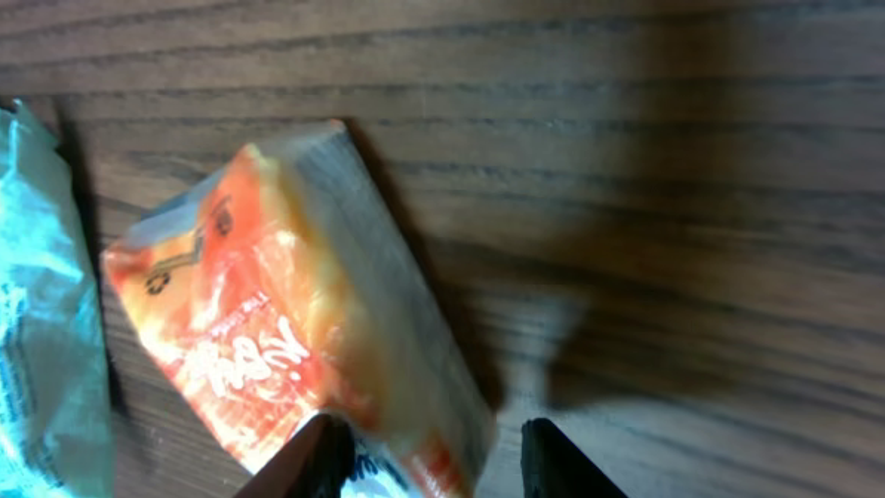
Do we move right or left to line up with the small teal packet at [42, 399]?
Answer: Left
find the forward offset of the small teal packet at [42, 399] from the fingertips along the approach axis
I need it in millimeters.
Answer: 32 mm
